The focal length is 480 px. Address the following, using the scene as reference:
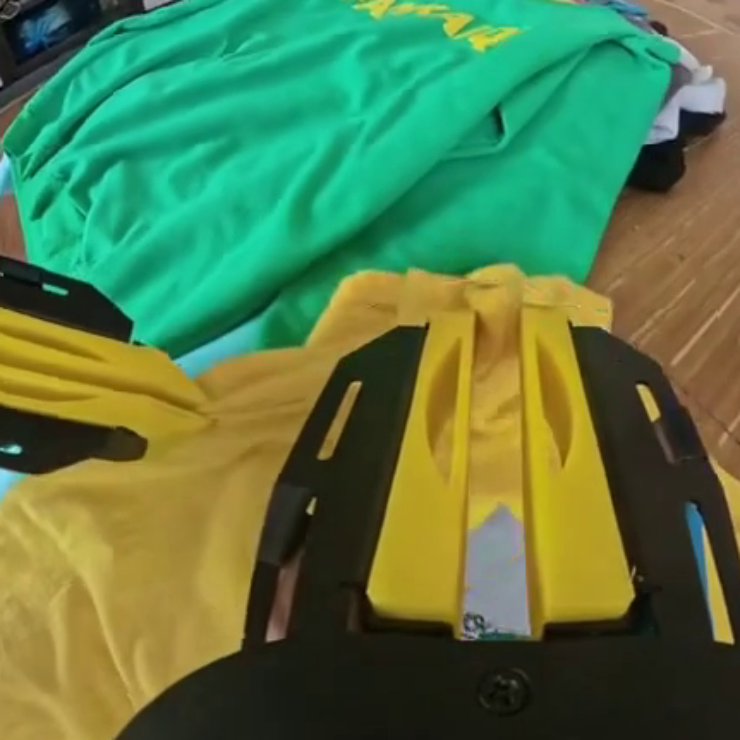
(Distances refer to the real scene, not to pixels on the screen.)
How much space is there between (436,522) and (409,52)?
450 millimetres

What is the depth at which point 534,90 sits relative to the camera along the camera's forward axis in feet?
0.94

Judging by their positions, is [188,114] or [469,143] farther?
[188,114]

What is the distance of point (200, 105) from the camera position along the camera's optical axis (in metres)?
0.38

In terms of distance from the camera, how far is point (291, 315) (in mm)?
275

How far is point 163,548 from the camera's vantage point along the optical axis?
22.6 cm

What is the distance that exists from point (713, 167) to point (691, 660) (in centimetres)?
46.6

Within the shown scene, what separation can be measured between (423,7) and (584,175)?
0.32 metres

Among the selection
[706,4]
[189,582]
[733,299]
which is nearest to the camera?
[189,582]

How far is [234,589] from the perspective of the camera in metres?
0.21

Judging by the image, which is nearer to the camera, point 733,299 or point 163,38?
point 733,299

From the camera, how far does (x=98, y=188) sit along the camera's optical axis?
0.36m

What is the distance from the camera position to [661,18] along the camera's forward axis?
22.04 inches

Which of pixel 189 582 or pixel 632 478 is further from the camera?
pixel 189 582

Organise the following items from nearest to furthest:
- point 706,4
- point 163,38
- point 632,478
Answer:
point 632,478 < point 163,38 < point 706,4

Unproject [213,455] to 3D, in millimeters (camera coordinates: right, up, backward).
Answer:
(-77, -42, -233)

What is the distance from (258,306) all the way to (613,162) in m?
0.27

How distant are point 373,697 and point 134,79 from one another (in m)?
0.56

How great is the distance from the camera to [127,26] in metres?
0.49

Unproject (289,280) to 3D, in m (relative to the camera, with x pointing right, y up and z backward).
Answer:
(-0.048, 0.051, -0.279)

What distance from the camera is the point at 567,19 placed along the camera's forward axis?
31.5 cm

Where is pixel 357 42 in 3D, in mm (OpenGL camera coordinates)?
(-27, 300, -388)

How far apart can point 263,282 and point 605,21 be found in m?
0.36
